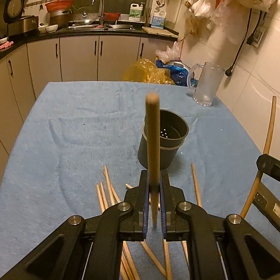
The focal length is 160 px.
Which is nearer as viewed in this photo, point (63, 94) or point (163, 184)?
point (163, 184)

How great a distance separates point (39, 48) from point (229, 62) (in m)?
1.52

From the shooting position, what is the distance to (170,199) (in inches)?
3.35

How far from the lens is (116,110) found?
0.45 meters

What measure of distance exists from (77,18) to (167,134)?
6.200ft

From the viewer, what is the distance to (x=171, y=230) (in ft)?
0.21

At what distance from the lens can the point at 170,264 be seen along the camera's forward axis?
0.620ft

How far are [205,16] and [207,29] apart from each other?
114mm

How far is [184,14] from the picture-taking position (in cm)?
102.1

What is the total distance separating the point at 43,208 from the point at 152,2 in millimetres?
1982

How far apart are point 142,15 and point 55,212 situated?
2.00 meters

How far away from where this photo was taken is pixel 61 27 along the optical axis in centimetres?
121.8

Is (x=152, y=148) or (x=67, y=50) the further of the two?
(x=67, y=50)

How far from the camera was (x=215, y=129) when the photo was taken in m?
0.45

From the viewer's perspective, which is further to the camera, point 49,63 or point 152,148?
point 49,63

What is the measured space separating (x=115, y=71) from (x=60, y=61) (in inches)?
21.76

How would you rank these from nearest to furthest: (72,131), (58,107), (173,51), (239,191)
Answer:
1. (239,191)
2. (72,131)
3. (58,107)
4. (173,51)

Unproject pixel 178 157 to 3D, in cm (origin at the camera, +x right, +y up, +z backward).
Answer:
(8.8, -4.1, -35.7)

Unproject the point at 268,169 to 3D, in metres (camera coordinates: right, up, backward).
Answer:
(0.126, -0.031, -0.119)

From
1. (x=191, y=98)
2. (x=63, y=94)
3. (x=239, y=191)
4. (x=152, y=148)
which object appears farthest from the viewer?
(x=191, y=98)

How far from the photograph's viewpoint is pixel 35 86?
1.34 meters

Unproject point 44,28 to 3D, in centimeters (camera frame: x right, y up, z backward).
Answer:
(-93.9, 102.0, -103.0)

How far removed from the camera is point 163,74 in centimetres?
89.1
